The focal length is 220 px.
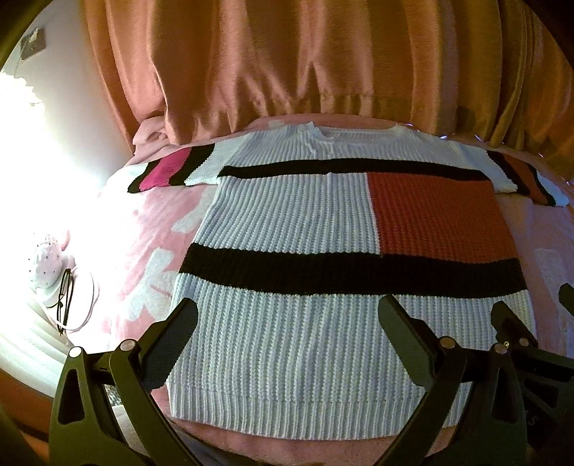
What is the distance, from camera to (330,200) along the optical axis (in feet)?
0.926

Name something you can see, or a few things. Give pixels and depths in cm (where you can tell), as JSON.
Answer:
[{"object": "knit sweater", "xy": [344, 251], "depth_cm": 22.7}, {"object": "orange curtain", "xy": [287, 65], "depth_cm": 38.0}, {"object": "pink bedspread", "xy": [144, 233], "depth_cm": 30.4}, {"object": "white cap", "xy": [47, 265]}]

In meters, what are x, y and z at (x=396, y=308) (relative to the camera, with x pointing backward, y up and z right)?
(-0.088, -0.034, 0.050)

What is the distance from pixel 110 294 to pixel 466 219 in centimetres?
50.9

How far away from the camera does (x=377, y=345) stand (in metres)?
0.160

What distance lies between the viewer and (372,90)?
40.6 cm

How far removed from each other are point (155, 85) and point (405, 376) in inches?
25.23

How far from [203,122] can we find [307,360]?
21.84 inches

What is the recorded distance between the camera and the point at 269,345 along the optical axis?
0.576 feet

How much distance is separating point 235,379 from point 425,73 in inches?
24.19

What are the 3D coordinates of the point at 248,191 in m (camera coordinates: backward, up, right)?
(-0.318, 0.063, -0.056)

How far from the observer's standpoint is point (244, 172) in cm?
35.7

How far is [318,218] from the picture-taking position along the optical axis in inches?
10.39

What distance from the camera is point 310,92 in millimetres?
440

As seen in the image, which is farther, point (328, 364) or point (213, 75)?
point (213, 75)

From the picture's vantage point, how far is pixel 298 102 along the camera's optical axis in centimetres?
46.5

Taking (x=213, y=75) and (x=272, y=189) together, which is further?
(x=213, y=75)

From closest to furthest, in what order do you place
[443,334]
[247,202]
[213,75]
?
[443,334] < [247,202] < [213,75]
